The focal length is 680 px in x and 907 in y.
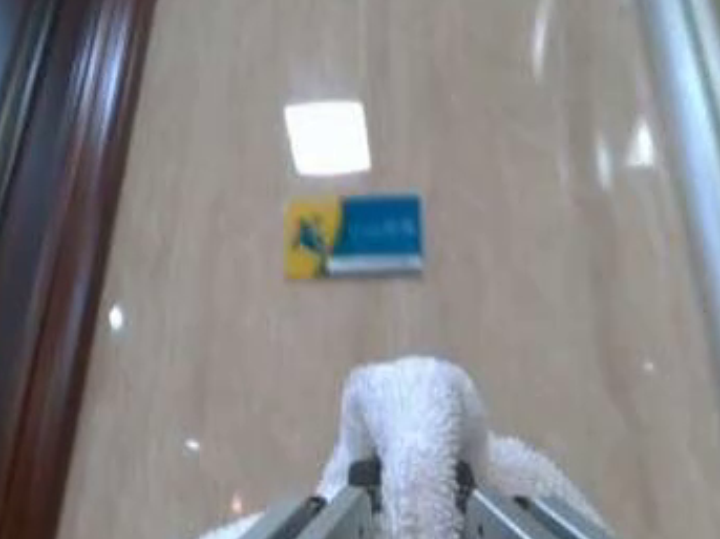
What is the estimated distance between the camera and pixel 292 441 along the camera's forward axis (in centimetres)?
53.2

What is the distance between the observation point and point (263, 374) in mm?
558

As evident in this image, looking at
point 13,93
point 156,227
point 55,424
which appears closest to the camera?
point 55,424

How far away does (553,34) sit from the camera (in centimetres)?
68.0

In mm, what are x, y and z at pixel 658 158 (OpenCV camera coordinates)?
(269, -75, 604)

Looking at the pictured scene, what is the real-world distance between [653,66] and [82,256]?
54.6 cm

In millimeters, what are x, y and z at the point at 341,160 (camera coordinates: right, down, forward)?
(-17, -77, 640)

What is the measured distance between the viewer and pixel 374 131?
652 millimetres

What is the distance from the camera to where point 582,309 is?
553 millimetres

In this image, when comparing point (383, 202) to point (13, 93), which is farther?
point (13, 93)

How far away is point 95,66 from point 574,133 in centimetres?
46.8

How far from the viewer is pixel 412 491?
7.19 inches

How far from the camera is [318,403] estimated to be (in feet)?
1.783

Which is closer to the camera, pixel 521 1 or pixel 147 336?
pixel 147 336

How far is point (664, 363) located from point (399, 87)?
311mm

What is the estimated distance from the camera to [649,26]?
2.183ft

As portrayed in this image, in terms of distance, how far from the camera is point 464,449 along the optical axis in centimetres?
19.8

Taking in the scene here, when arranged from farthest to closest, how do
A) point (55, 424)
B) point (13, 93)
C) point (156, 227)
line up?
1. point (13, 93)
2. point (156, 227)
3. point (55, 424)

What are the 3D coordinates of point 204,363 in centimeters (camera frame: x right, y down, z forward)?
(-12.8, 5.8, 56.6)

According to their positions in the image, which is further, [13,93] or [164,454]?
[13,93]

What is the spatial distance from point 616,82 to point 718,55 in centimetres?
9.0

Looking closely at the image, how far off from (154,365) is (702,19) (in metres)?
0.553

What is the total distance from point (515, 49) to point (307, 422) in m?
0.352
